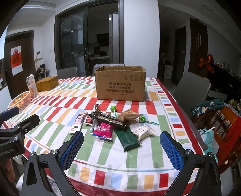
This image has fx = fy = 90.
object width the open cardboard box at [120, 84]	23.0 centimeters
